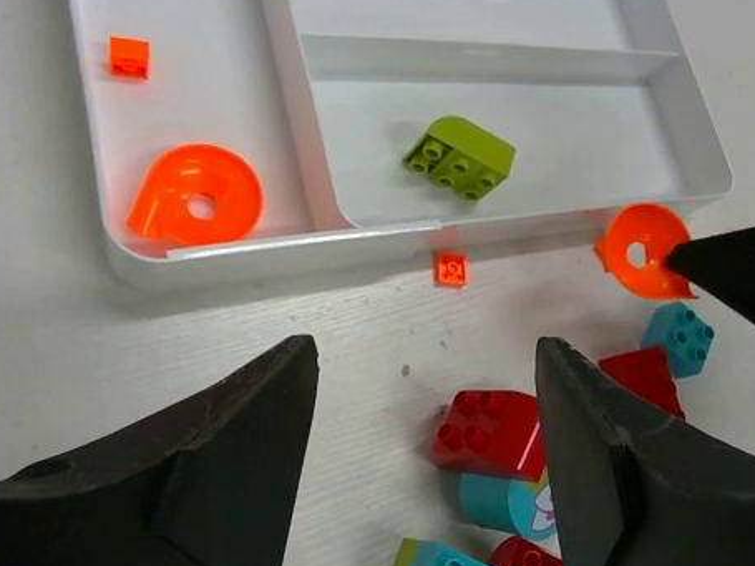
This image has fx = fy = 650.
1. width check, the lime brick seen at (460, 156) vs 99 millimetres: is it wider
No.
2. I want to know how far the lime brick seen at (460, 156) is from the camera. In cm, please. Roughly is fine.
32 centimetres.
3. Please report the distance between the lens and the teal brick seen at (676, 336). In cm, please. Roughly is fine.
37 centimetres.
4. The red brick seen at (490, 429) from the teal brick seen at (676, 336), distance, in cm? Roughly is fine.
15 centimetres.
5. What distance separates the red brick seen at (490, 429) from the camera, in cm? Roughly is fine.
27 centimetres.
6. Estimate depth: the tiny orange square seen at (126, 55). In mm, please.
277 millimetres.
